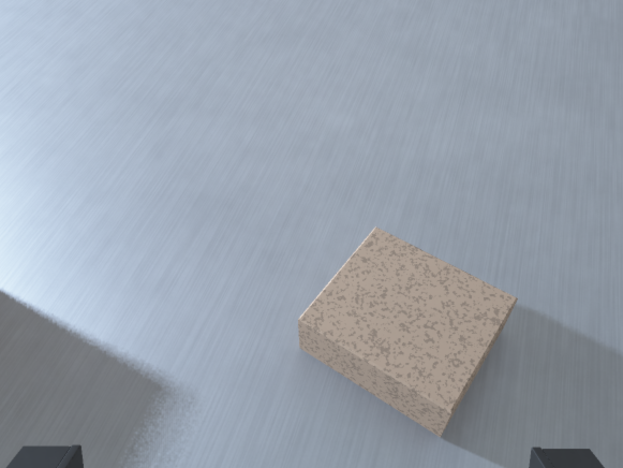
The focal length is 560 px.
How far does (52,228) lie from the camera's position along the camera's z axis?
301mm

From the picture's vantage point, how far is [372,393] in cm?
23.7

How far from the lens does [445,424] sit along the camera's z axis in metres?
0.216

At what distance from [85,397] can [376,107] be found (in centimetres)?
23.9

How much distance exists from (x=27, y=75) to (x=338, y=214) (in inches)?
9.72

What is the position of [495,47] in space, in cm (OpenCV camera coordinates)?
(13.0, -13.1, 40.4)

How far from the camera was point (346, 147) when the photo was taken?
1.112 ft

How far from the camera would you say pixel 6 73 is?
1.286ft

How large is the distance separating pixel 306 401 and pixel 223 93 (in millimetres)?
220

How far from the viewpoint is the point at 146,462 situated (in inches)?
8.72

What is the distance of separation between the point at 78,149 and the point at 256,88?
0.391 ft

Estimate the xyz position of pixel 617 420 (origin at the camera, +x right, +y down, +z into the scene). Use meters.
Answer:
(0.125, 0.076, 0.231)

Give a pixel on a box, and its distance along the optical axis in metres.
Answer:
[405,327], 0.230 metres

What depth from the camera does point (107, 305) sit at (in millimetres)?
269

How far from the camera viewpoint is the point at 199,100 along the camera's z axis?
370mm
